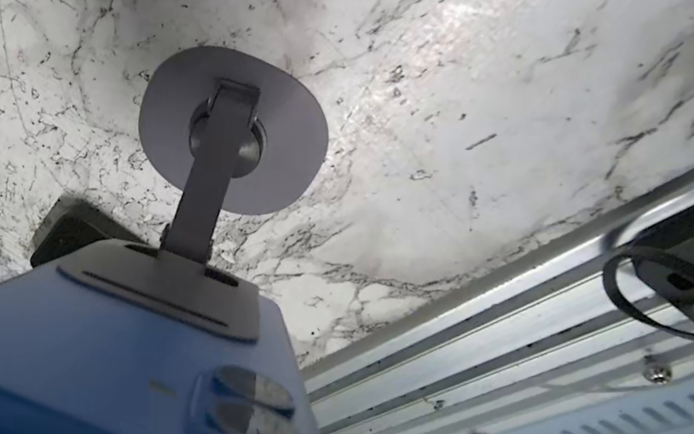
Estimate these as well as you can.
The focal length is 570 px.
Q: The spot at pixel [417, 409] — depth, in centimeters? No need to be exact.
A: ~37 cm
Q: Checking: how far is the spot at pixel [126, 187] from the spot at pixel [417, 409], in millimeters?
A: ~207 mm
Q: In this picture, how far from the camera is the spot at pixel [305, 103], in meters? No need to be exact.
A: ~0.23 m
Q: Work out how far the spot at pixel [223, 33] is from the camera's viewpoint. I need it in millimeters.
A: ~216 mm
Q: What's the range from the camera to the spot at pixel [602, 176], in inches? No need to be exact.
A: ~10 in
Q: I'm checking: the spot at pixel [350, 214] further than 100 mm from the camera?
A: yes
